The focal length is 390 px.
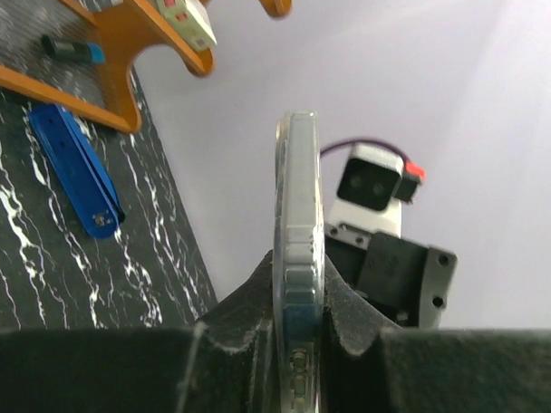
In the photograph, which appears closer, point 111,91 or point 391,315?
point 391,315

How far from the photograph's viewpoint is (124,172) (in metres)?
0.589

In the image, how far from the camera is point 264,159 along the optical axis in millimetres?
774

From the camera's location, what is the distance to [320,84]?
0.753m

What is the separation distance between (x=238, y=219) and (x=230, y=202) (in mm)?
38

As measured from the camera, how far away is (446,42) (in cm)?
71.3

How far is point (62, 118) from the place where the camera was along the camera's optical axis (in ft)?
1.425

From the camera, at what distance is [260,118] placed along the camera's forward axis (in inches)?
30.36

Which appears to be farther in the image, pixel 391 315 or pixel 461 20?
pixel 461 20

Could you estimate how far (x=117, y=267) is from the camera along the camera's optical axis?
0.489m

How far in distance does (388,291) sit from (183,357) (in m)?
0.252

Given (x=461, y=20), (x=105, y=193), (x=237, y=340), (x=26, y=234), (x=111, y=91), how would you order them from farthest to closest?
(x=461, y=20) → (x=111, y=91) → (x=105, y=193) → (x=26, y=234) → (x=237, y=340)

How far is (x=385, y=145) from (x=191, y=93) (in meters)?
0.391

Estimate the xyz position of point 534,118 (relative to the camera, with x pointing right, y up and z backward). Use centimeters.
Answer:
(48.1, 16.5, -69.2)

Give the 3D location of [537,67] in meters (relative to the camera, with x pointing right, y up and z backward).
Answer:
(0.484, 0.257, -0.686)

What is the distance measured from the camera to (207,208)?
31.23 inches

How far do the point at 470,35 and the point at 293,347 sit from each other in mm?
792

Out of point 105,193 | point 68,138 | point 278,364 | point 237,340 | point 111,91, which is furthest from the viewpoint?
point 111,91

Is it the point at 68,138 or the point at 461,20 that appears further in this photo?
the point at 461,20

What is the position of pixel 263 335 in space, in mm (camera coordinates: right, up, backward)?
(-2, -25, -75)

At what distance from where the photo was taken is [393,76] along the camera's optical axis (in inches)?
28.84

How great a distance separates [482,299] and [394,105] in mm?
411

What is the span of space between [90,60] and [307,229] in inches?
21.61
